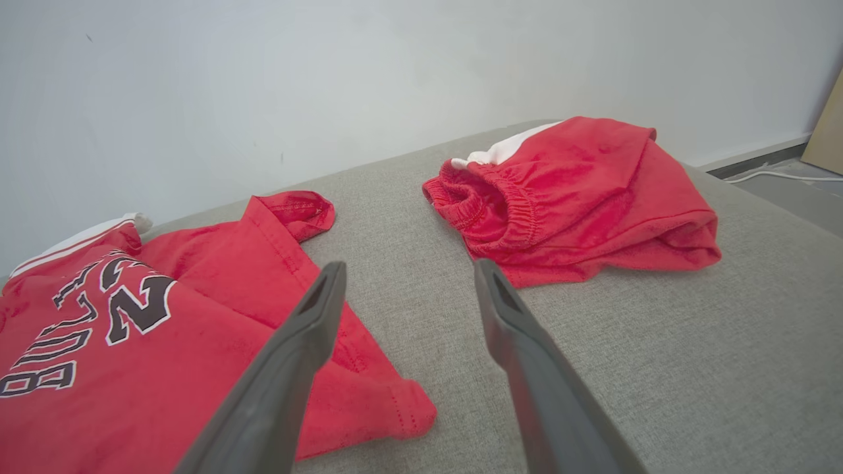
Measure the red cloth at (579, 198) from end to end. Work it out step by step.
Real span ≈ 14.9 cm
Edges: (439, 213), (694, 187)
Span in the image = √((694 - 439)² + (213 - 187)²) = 256 px
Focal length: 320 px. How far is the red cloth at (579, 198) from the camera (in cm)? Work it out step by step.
Depth = focal length · real span / span in the image = 320 · 14.9 / 256 = 18.6 cm
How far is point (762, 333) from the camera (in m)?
0.149
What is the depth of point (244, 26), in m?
0.442
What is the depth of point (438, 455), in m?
0.137
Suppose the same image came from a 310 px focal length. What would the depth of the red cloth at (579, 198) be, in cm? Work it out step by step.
Depth = focal length · real span / span in the image = 310 · 14.9 / 256 = 18.0 cm
